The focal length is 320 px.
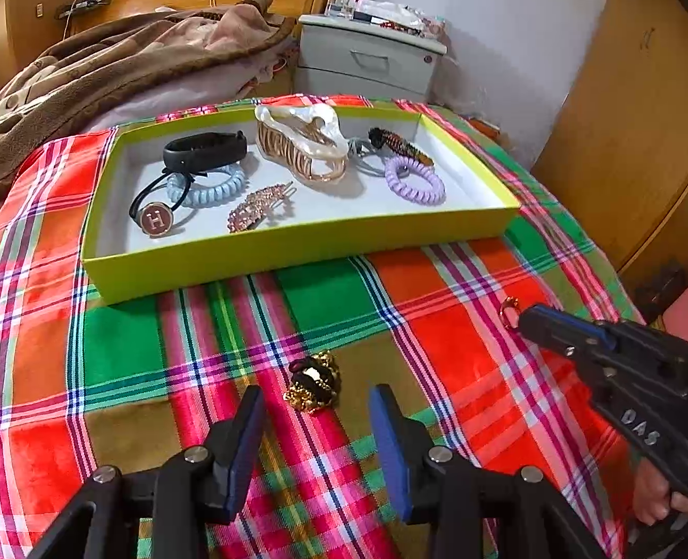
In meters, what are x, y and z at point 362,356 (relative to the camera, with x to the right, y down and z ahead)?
(0.009, 0.036, 0.145)

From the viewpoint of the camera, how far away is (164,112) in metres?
0.41

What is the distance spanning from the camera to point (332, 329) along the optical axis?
0.15 meters

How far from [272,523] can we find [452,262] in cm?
17.8

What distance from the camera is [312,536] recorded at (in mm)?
90

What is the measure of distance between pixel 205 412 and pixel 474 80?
4.331 ft

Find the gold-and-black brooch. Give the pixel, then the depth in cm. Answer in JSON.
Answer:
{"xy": [314, 383], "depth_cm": 12.2}

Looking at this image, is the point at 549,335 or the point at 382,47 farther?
the point at 382,47

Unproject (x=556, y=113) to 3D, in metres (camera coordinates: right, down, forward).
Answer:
(0.926, -0.736, 1.006)

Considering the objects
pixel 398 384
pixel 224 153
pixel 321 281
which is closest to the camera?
pixel 398 384

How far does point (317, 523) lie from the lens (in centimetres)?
9.4

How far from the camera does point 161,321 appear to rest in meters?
0.13

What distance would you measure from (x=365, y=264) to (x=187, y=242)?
9.7 centimetres

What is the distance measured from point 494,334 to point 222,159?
204 millimetres

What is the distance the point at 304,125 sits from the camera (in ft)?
0.72

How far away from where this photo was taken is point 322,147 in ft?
0.62

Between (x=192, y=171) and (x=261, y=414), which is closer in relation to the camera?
(x=261, y=414)

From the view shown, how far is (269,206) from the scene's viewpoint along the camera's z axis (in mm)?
192
